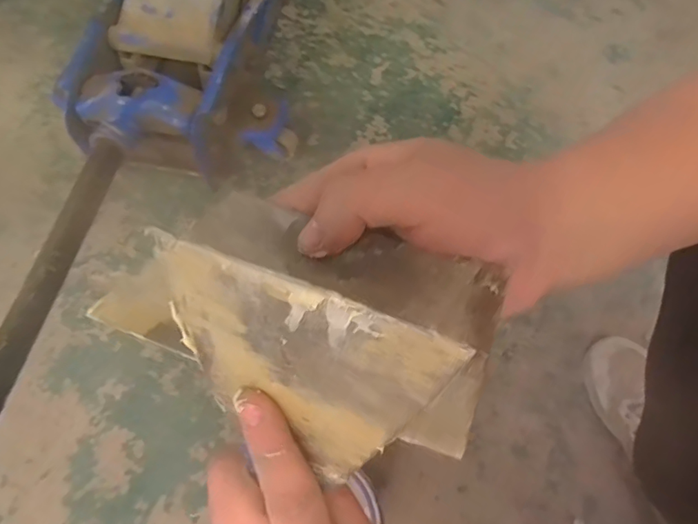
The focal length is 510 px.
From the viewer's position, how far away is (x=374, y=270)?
20.3 cm

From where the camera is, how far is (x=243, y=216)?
0.218 m

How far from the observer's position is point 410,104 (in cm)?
83.8

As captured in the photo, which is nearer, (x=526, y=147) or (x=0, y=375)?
(x=0, y=375)

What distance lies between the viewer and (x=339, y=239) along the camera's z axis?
0.200 metres

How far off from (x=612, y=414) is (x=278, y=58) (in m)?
0.728

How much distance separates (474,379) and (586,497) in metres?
0.625

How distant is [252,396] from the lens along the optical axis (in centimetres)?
18.0

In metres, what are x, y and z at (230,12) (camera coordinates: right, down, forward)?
(-0.159, -0.336, 0.689)

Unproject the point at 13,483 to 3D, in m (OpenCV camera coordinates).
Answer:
(-0.416, 0.275, 0.633)

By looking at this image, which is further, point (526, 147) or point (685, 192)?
point (526, 147)

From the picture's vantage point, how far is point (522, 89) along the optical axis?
874 millimetres

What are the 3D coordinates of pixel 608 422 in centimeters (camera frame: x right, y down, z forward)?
(34.7, 21.5, 68.3)

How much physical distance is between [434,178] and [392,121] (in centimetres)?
66.3

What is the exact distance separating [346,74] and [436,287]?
2.369 feet

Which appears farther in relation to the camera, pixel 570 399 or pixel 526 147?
pixel 526 147

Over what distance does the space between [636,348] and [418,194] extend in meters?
0.624

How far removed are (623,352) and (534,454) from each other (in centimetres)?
18.0

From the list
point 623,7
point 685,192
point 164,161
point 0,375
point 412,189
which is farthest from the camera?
point 623,7

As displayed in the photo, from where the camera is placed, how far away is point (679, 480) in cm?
49.2

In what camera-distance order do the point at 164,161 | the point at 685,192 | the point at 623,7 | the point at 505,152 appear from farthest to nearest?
the point at 623,7 > the point at 505,152 > the point at 164,161 > the point at 685,192

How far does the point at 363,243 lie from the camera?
211mm

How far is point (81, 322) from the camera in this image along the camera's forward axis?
0.698 meters
